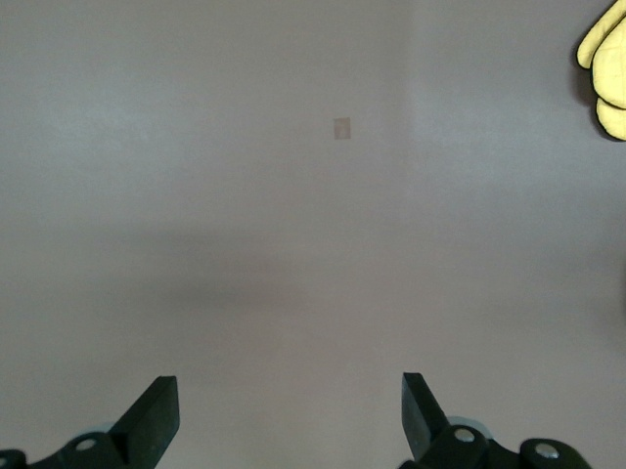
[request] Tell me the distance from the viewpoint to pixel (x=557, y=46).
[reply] 0.514m
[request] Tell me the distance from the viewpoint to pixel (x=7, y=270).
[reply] 0.612m
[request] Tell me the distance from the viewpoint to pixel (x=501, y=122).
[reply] 0.533m
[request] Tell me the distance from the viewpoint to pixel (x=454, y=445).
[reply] 0.100m
